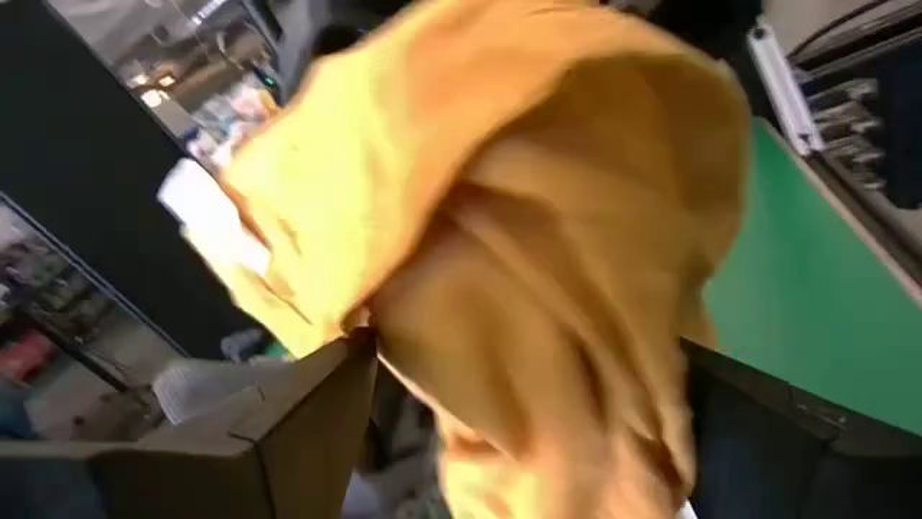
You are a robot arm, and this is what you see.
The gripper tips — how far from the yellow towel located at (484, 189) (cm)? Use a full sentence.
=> The gap between the jaw tips and the yellow towel located at (484, 189) is about 3.9 centimeters.
